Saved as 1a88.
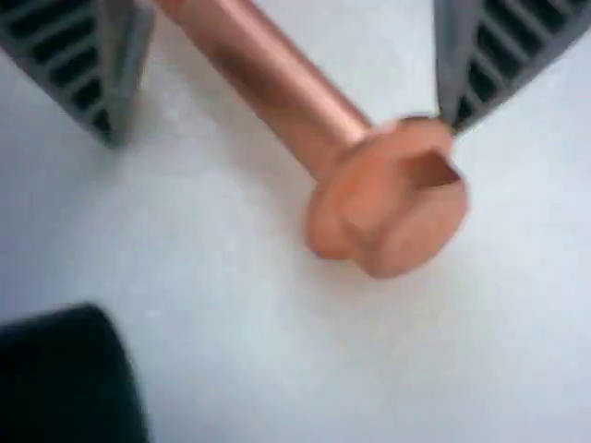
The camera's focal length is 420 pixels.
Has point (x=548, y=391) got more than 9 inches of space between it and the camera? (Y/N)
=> N
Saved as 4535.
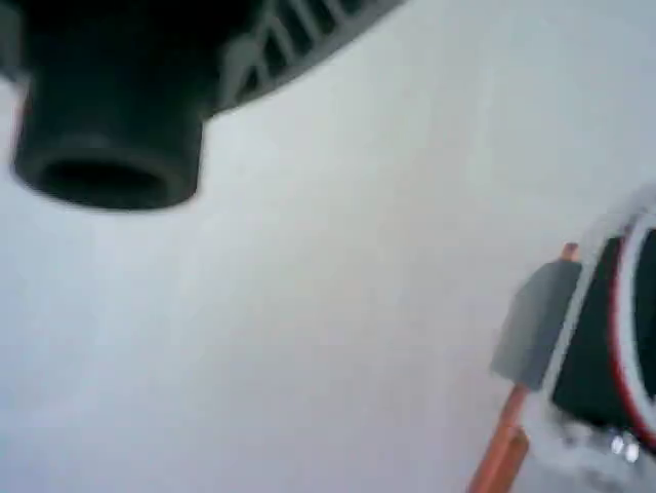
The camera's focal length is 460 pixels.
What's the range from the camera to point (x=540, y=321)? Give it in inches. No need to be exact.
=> Roughly 10 inches
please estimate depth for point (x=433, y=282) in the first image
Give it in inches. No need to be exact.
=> Roughly 5 inches
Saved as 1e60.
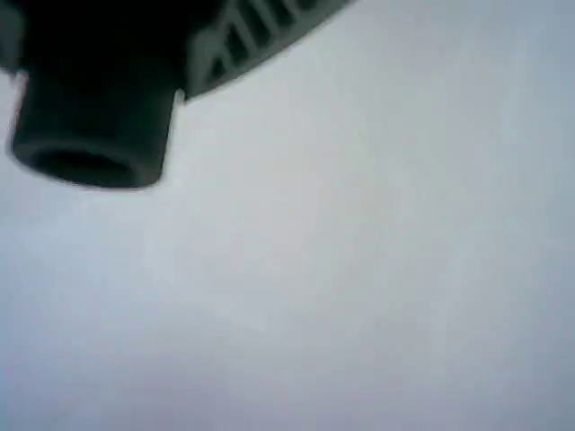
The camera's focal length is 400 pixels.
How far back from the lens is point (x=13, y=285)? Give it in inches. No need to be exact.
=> Roughly 9 inches
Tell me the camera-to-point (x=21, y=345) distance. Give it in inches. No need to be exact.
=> Roughly 9 inches
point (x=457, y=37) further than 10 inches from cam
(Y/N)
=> N
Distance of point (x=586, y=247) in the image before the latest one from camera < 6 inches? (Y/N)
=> N
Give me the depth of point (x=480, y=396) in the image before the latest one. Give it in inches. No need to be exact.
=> Roughly 10 inches
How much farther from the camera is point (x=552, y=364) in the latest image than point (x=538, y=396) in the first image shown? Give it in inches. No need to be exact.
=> 4 inches
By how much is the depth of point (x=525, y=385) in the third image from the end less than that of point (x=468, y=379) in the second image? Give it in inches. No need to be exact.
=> 5 inches
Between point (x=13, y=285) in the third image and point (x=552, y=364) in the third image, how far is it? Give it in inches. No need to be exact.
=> Roughly 13 inches
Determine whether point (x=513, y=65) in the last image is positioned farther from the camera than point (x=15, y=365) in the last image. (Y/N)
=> N
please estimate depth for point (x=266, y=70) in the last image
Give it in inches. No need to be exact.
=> Roughly 8 inches
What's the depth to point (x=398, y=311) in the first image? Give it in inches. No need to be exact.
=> Roughly 5 inches
